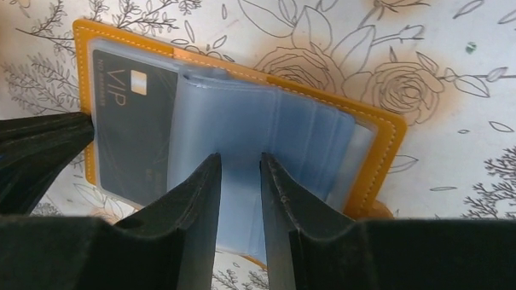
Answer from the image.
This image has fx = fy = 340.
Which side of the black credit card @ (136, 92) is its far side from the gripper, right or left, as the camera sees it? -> Left
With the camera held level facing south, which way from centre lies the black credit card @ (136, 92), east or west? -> East
